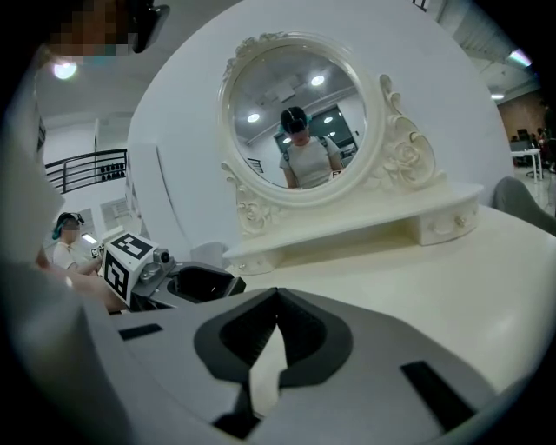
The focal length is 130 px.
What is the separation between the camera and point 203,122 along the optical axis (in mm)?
501

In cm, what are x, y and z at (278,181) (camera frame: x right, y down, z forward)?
(-0.6, -14.0, 42.3)

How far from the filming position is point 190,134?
571 mm

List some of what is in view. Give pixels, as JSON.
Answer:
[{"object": "grey chair", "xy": [523, 206]}, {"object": "ornate oval mirror", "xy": [295, 121]}]

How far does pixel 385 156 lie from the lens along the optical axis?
0.833 ft

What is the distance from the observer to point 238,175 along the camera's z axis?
1.447 ft

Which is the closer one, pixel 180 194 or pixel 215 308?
pixel 215 308

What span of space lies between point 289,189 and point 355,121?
0.286 meters

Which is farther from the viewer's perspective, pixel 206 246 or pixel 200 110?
pixel 206 246

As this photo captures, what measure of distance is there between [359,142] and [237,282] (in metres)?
0.443

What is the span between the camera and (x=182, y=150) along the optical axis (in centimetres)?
64.3

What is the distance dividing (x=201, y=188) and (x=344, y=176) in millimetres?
688

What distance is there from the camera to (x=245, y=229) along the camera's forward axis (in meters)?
0.510

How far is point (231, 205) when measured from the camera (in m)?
0.577

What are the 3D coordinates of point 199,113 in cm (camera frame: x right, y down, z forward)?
(-41.8, -57.0, 49.5)

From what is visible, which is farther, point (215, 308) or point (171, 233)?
point (171, 233)

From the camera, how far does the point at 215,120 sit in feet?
1.520

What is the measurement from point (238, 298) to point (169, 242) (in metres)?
1.070
